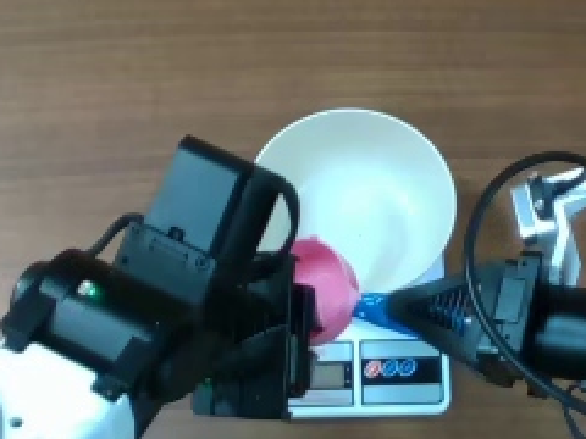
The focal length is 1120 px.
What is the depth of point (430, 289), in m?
0.698
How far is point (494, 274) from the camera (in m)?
0.671
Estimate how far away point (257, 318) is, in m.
0.631
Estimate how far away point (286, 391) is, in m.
0.660
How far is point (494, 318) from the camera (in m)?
0.662
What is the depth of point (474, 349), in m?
0.661
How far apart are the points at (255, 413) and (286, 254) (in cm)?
9.6
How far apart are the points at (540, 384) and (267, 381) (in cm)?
16.9
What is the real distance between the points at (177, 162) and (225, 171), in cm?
2.5
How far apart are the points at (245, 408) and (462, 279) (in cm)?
15.5
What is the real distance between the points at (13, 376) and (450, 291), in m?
0.304
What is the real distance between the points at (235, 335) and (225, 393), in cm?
7.5
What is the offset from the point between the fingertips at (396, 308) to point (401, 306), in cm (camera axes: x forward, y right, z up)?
-0.9, 0.3, 0.1
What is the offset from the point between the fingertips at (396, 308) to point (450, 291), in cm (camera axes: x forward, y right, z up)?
-2.5, 3.2, 0.9
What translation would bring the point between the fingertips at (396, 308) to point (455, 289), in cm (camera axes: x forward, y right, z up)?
-2.8, 3.4, 1.0
